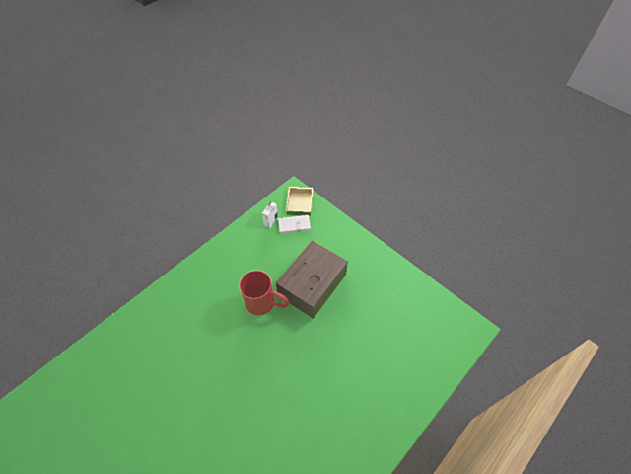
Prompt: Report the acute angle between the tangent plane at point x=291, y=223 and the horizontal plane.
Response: 0°

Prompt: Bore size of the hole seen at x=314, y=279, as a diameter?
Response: 2.5 cm

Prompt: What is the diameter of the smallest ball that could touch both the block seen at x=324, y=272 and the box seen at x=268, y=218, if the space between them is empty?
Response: 13.6 cm

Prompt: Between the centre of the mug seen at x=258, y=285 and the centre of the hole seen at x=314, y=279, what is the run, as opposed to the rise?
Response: 13.2 cm

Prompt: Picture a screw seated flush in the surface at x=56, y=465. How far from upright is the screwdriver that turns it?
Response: 0°

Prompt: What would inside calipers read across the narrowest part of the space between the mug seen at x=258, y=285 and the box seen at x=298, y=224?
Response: 16.2 cm

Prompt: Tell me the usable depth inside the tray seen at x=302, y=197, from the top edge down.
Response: 1.8 cm

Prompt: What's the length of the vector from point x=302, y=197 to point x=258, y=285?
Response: 29.8 cm

